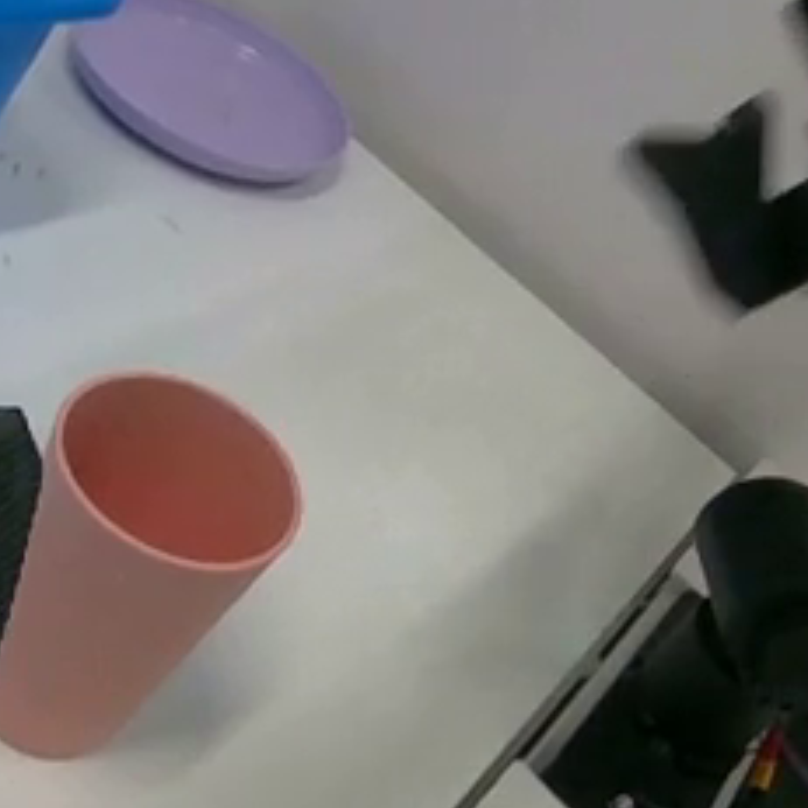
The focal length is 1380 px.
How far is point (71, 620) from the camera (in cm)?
44.4
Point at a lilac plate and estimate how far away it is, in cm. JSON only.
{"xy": [208, 89], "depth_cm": 92.7}
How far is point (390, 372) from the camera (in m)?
0.79
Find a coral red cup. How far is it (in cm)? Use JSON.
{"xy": [134, 561], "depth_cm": 42.0}
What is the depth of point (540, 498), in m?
0.78
